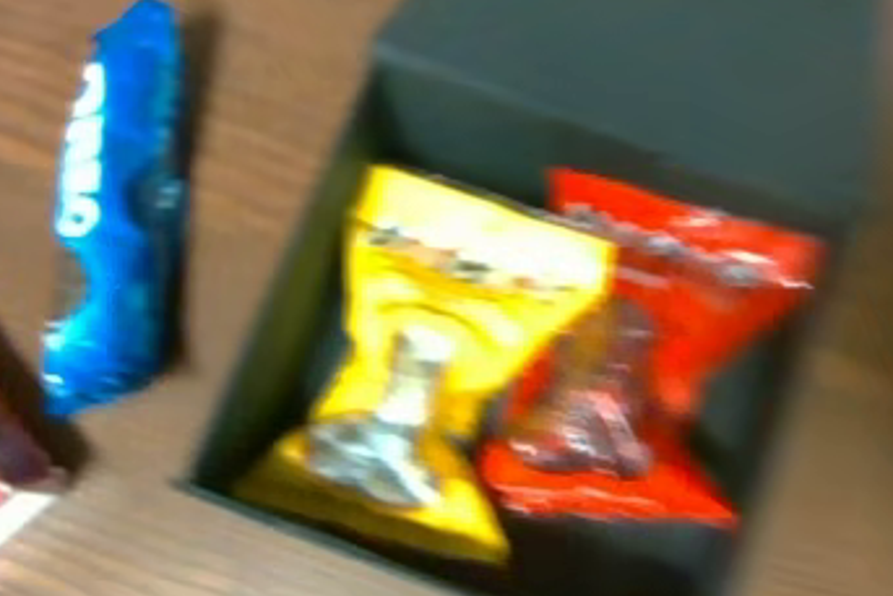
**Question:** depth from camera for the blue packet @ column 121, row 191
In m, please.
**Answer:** 0.357 m.

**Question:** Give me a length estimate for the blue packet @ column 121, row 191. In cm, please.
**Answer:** 17.8 cm.

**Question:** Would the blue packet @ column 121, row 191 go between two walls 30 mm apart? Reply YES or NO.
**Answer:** NO.

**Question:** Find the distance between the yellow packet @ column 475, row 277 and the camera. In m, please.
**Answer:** 0.338 m.

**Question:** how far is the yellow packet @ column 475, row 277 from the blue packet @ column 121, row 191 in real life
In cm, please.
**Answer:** 15.7 cm.

